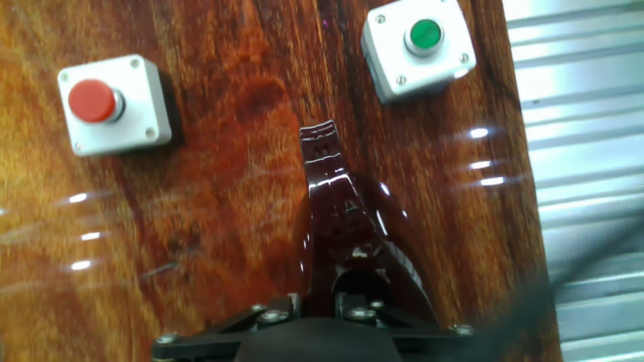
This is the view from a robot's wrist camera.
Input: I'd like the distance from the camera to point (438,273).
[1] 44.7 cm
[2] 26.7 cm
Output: 1
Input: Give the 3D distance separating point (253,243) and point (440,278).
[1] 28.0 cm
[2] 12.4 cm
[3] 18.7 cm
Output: 3
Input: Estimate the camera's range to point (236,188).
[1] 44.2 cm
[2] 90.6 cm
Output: 1
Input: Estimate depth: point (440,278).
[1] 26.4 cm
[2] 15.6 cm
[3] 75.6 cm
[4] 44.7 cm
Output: 4
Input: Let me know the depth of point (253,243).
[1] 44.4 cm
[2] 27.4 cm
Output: 1
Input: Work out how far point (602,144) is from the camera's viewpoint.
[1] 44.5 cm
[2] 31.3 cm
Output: 1
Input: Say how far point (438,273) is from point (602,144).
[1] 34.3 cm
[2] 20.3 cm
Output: 2
